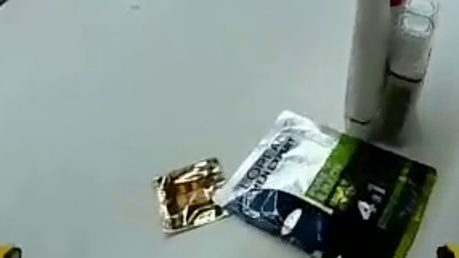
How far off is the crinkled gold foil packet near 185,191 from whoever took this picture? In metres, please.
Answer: 0.287
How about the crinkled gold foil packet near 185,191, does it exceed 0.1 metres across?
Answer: no
